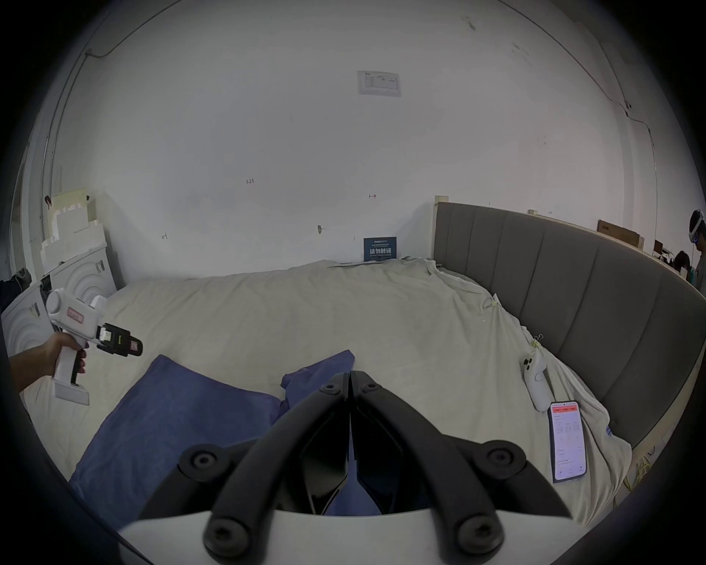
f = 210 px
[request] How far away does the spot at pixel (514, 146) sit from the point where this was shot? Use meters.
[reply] 0.890
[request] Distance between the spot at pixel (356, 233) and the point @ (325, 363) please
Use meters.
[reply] 0.777
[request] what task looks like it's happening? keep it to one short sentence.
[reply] it looks like someone is using hand-held grippers to handle or fold the blue fabric.
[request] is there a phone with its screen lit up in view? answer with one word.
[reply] yes
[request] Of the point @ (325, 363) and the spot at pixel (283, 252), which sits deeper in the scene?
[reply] spot at pixel (283, 252)
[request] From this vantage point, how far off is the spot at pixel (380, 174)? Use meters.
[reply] 0.938
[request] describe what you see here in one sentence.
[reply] a black gripper reaches over a bed with a pale sheet and dark blue fabric on it, with a grey padded headboard on the right, a white wall behind, and a hand on the left holding a white device.
